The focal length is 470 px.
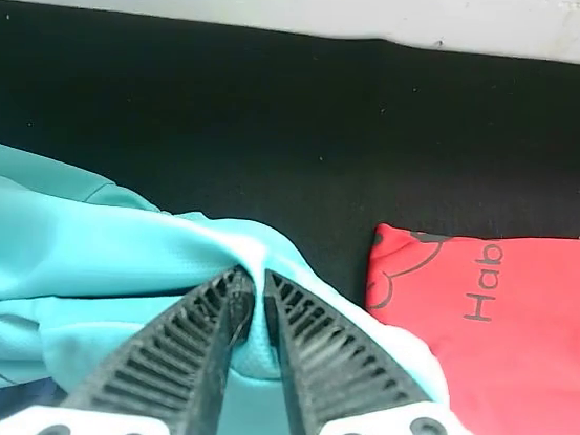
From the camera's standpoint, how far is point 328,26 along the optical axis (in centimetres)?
36.2

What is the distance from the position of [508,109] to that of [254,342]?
0.996 feet

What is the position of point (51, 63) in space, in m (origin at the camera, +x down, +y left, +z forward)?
(-0.115, 0.178, 0.349)

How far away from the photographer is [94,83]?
345 millimetres

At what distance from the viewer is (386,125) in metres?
0.35

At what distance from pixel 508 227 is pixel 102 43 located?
1.059 feet

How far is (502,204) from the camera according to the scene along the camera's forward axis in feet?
1.08

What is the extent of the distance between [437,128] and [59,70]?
0.924 ft

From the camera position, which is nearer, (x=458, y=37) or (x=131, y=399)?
(x=131, y=399)

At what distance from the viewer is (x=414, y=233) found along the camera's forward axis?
12.25 inches

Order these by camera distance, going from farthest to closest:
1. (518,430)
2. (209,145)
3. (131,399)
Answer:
(209,145), (518,430), (131,399)

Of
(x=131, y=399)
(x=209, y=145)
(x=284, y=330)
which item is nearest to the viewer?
(x=131, y=399)

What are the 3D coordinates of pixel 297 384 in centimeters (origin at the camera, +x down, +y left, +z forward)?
(3.2, -0.1, 9.2)

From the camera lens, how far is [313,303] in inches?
4.66

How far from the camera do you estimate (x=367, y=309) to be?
290 millimetres

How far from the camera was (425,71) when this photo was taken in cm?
36.2

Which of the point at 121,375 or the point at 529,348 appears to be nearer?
the point at 121,375

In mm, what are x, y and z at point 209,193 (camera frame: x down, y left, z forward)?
(-16, 55, 322)

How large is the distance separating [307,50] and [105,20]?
0.16m

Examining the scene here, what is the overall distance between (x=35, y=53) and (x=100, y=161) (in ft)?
0.35

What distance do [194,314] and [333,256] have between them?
20.7 cm

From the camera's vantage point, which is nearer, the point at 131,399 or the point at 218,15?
the point at 131,399

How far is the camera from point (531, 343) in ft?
0.91
